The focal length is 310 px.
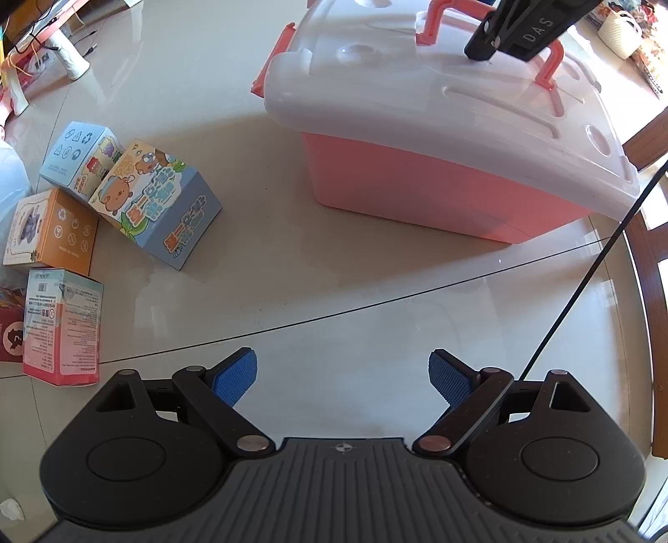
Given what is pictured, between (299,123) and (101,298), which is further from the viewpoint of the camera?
(101,298)

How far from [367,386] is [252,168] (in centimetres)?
24.8

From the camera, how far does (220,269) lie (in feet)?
0.931

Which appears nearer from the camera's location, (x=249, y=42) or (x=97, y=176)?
(x=97, y=176)

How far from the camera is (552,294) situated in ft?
0.975

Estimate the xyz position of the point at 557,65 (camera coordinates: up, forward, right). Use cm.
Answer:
(15.5, 14.5, 15.8)

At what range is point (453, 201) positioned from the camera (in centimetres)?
22.9

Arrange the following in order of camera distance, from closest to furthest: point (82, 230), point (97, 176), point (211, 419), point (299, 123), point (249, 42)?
point (211, 419), point (299, 123), point (97, 176), point (82, 230), point (249, 42)

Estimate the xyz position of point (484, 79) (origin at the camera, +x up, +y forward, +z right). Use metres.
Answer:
(0.129, 0.156, 0.093)

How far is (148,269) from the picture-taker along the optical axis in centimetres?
28.0

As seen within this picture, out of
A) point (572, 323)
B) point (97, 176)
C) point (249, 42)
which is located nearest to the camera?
point (97, 176)

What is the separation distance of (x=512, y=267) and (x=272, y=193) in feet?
0.872

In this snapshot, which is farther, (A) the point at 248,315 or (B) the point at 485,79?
(A) the point at 248,315

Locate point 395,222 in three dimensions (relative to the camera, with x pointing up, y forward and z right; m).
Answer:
(0.056, 0.303, 0.055)

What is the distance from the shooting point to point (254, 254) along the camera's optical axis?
28.9cm

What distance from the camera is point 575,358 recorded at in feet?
0.923

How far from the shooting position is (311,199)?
0.304 metres

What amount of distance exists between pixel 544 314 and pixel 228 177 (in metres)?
0.378

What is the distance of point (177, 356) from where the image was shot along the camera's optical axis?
0.863ft

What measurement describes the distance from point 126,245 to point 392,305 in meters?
0.293

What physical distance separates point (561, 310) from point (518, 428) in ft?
1.035

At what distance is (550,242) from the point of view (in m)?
0.311

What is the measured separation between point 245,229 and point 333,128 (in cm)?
17.4
